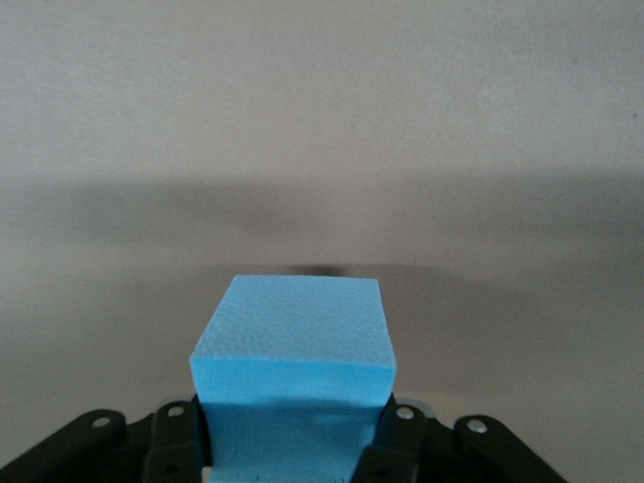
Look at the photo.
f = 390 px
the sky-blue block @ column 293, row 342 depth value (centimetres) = 12.2
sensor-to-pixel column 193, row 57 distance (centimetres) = 16.0
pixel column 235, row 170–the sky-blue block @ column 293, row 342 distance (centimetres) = 8.5
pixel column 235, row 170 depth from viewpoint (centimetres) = 17.1
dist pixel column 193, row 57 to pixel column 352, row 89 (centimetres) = 6.7
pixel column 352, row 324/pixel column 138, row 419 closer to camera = pixel column 352, row 324
